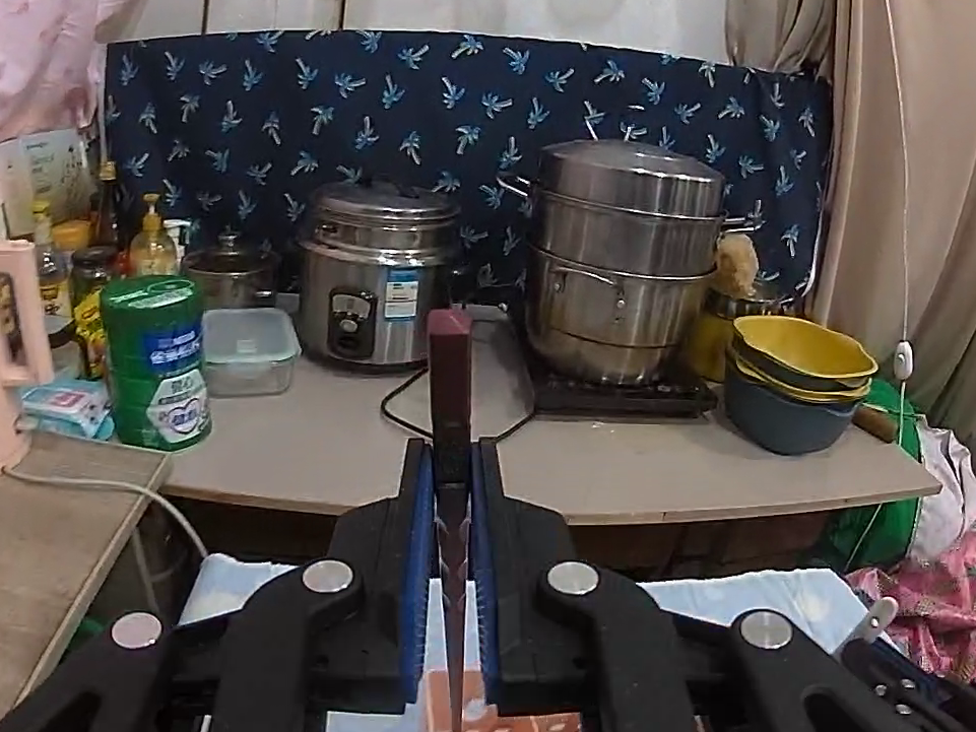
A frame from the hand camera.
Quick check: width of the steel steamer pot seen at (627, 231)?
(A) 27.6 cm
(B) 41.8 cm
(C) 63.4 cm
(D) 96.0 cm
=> (A)
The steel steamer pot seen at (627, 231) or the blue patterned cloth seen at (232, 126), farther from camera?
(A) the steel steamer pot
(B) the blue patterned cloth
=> (B)
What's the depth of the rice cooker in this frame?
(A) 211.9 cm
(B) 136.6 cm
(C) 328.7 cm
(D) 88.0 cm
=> (D)
